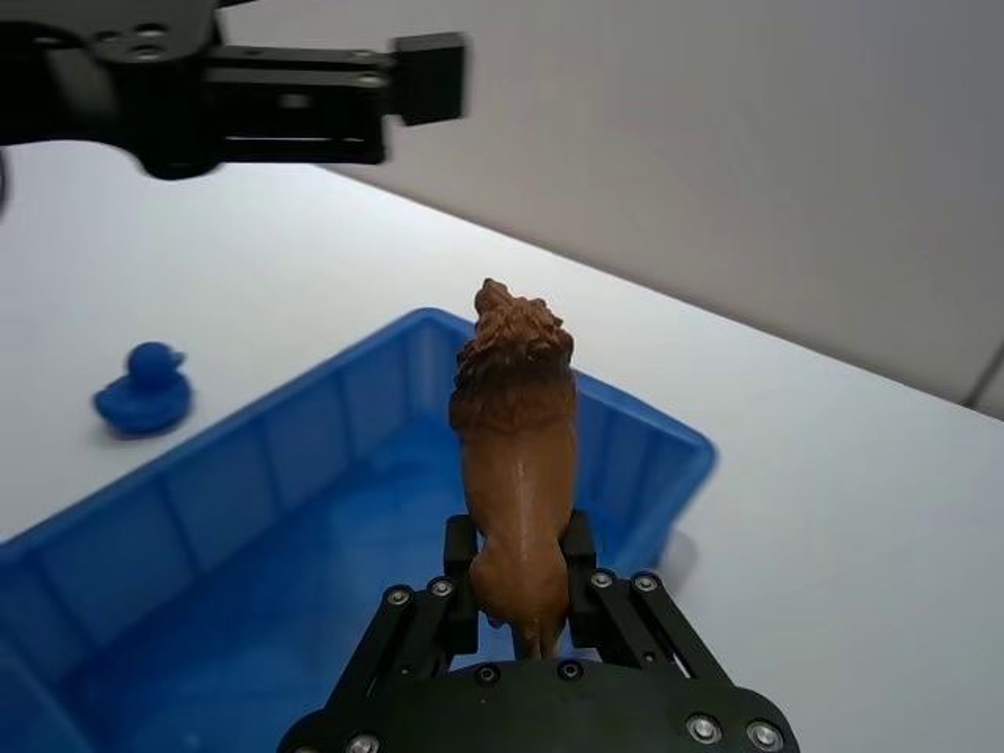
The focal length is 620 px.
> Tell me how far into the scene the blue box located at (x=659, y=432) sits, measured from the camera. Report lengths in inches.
Its depth is about 11.2 inches.
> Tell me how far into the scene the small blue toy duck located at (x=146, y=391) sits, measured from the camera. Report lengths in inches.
Its depth is about 14.0 inches.
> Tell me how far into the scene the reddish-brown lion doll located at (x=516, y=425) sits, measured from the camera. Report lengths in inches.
Its depth is about 6.3 inches.
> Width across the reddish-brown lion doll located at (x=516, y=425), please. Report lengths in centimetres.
Looks like 2.9 centimetres.
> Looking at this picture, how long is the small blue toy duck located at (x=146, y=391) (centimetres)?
I make the small blue toy duck located at (x=146, y=391) about 5.8 centimetres.
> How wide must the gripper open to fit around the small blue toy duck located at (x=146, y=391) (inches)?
Maybe 1.6 inches.
